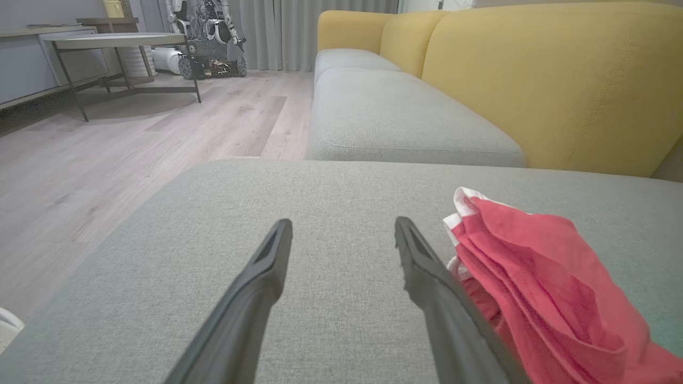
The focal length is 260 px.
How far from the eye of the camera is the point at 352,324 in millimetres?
207

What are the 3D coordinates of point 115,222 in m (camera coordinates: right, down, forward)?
(-0.748, 0.065, 0.836)

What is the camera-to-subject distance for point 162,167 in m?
1.154

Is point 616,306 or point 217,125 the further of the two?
point 217,125

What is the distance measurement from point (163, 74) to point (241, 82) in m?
0.999

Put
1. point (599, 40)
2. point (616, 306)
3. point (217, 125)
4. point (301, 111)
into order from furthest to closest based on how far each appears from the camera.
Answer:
point (301, 111)
point (217, 125)
point (599, 40)
point (616, 306)

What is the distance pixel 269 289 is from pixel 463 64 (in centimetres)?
125.4

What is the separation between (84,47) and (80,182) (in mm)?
938

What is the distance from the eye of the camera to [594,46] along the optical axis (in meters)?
0.537

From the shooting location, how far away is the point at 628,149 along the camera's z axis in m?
0.577

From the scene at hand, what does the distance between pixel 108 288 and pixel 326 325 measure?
0.206 metres

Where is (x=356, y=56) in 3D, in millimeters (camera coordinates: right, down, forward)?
(117, -1151, 2021)

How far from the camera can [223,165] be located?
0.445 meters

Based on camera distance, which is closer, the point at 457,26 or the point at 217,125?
the point at 457,26

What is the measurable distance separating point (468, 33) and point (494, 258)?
3.878ft

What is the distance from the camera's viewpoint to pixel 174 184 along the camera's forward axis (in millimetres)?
393

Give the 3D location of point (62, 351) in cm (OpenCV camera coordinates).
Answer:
(-21.4, 11.4, 18.5)

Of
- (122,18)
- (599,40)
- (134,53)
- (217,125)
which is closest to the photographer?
(599,40)

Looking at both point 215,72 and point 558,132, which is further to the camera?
point 215,72

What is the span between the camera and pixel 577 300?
5.78 inches

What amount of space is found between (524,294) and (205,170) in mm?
444

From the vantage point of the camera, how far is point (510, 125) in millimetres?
769

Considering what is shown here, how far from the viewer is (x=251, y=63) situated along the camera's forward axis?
10.981 feet
